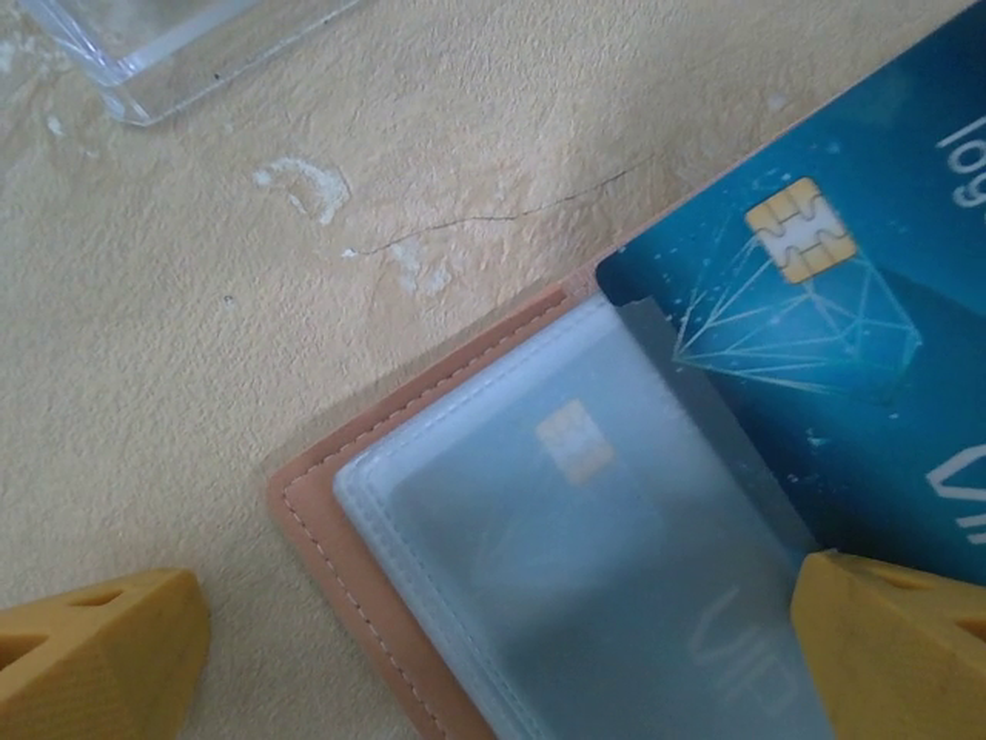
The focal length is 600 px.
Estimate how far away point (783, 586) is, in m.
0.098
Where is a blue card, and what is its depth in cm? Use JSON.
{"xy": [801, 341], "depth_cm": 8.2}
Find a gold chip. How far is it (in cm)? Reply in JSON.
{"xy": [800, 232], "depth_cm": 7.9}
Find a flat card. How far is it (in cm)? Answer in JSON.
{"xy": [617, 557], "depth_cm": 9.8}
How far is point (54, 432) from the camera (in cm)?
9.4
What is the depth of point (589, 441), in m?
0.098
